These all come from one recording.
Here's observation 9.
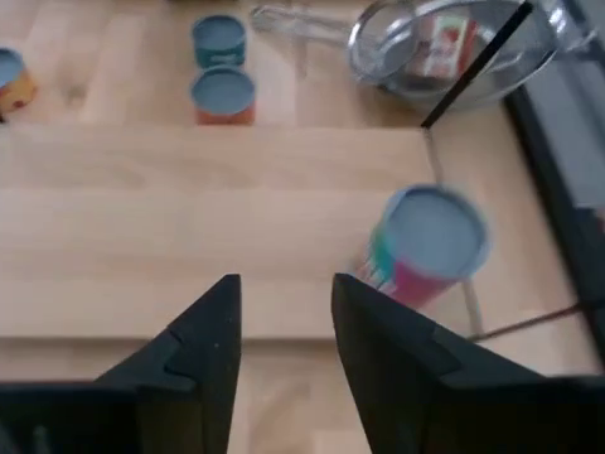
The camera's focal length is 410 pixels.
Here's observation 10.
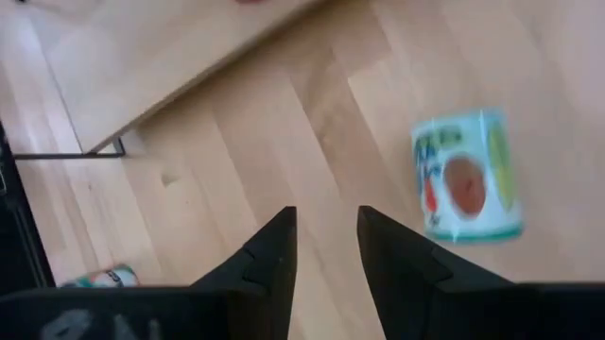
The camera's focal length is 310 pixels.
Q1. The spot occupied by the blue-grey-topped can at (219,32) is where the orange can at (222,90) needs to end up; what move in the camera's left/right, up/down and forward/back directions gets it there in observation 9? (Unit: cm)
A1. left: 0.9, then up: 9.3, then forward: 7.4

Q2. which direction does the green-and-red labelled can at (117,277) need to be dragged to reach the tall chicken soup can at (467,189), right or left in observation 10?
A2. right

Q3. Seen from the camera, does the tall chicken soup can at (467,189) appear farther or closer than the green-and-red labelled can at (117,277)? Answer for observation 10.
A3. closer

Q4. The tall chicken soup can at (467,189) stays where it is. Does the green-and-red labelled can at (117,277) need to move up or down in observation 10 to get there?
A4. up

